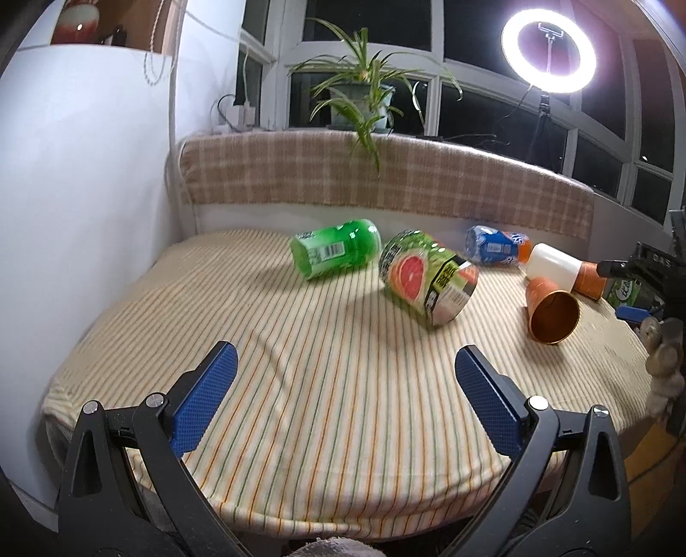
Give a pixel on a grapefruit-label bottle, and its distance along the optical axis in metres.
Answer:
[429, 277], 0.263 metres

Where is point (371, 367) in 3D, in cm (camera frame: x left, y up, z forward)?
(-2.6, -8.9, 23.5)

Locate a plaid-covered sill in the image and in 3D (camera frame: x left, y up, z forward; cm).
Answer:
(386, 176), at (-7.5, 16.9, 44.1)

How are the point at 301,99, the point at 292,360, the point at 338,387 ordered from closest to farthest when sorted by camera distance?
1. the point at 338,387
2. the point at 292,360
3. the point at 301,99

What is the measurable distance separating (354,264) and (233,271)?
178 mm

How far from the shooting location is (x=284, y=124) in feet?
3.442

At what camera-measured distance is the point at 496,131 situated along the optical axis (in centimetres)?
102.9

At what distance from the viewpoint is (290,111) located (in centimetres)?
106.1

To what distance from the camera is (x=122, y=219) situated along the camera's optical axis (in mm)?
322

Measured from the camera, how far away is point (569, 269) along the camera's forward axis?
0.318 m

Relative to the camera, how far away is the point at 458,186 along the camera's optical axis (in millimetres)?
437

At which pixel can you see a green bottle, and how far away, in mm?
(337, 251), 351 mm

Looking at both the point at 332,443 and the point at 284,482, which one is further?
the point at 332,443

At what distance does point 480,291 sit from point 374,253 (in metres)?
0.171

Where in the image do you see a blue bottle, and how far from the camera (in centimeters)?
(495, 247), 40.7 centimeters

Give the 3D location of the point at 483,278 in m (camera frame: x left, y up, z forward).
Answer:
(-0.233, -0.009, 0.397)

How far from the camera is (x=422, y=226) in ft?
1.582

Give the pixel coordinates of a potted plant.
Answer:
(360,99)

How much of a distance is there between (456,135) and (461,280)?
3.726 ft

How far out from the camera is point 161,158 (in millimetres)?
392

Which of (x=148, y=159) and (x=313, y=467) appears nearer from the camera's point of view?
(x=313, y=467)

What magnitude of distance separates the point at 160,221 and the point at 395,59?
1.125 metres

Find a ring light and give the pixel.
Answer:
(549, 52)
